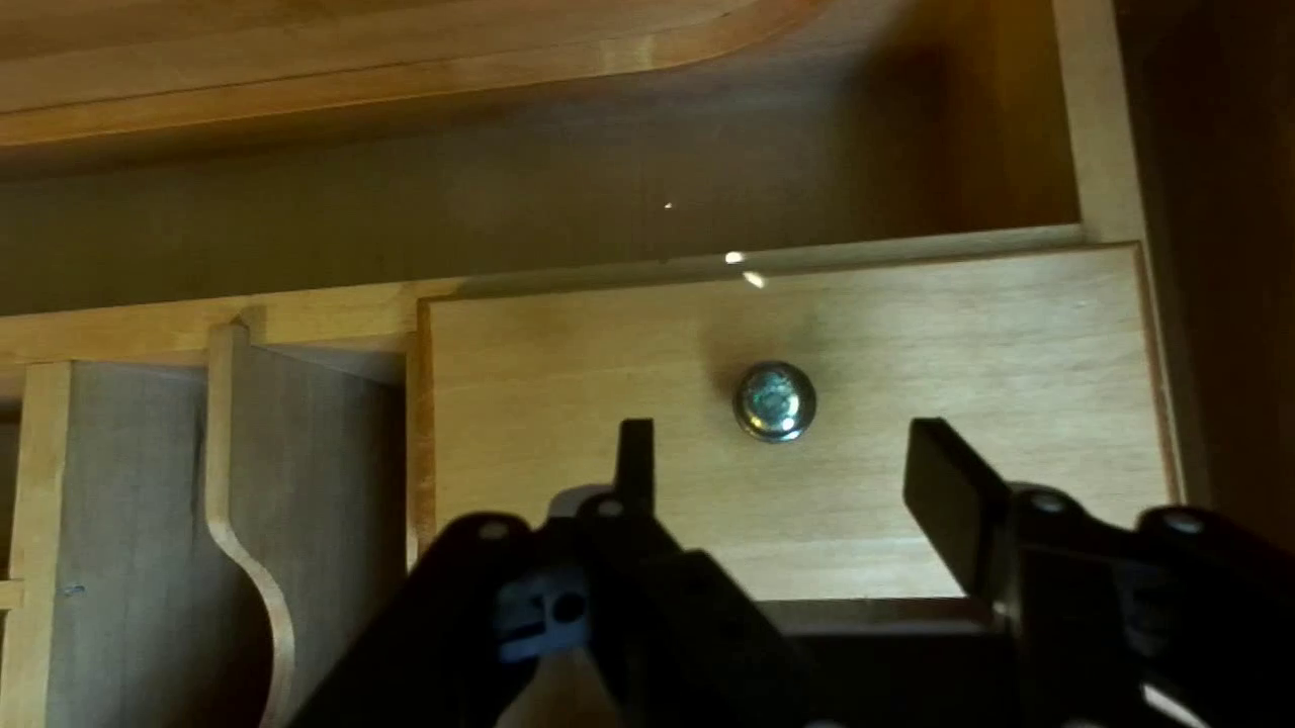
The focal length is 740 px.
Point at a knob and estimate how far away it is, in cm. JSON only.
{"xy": [775, 402], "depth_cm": 19.5}
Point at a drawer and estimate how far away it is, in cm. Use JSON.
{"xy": [617, 365], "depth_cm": 21.3}
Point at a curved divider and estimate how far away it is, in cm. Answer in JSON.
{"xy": [242, 527], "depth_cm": 24.1}
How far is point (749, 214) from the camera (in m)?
0.384
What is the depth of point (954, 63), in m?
0.344
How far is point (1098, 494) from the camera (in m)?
0.198
